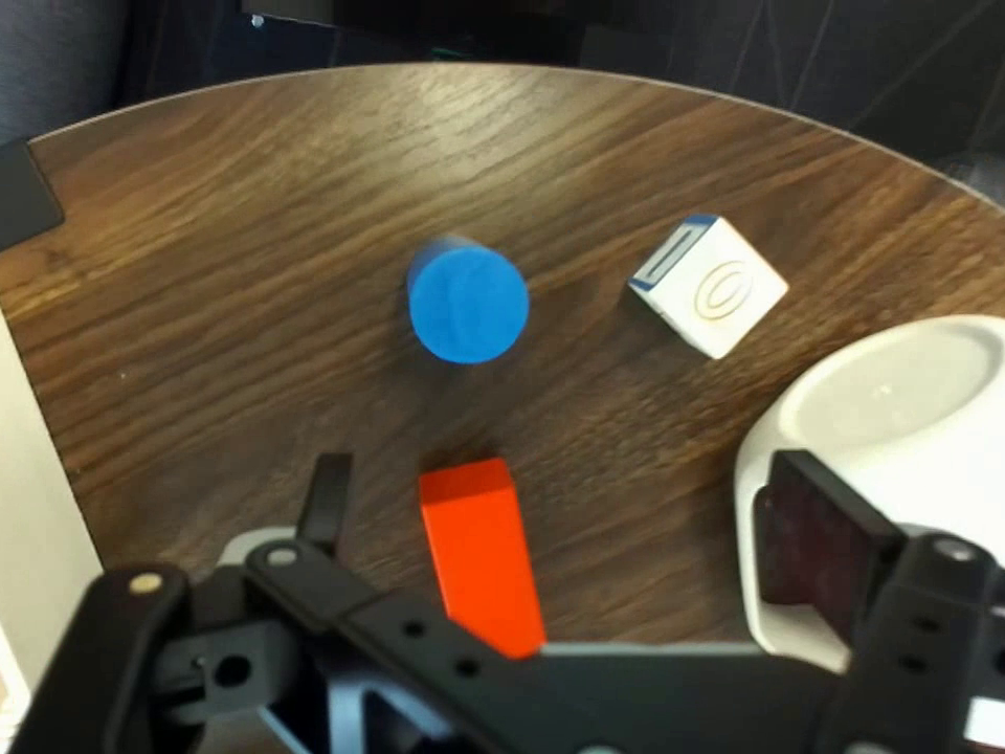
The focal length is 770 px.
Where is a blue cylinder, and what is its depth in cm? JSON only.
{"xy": [469, 304], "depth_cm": 19.2}
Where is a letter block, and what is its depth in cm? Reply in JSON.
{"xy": [719, 288], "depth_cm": 22.4}
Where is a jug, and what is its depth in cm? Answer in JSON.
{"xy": [981, 441], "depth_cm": 19.0}
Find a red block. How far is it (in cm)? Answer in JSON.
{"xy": [483, 554], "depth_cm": 24.0}
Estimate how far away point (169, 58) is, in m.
1.216
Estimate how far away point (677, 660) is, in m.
0.096
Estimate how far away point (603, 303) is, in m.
0.254
